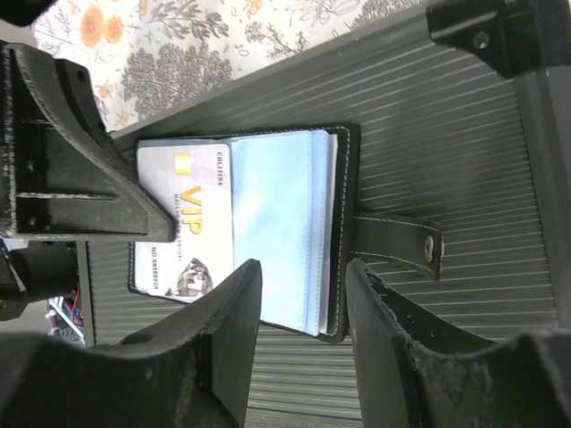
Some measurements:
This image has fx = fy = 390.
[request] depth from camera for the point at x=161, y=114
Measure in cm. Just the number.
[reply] 26
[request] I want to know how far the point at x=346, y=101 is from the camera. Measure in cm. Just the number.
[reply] 18
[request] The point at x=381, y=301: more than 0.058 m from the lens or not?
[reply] Yes
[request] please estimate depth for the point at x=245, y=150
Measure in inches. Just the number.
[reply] 8
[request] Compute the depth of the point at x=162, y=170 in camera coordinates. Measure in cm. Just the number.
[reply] 23
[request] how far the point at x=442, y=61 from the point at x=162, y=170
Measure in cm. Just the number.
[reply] 16
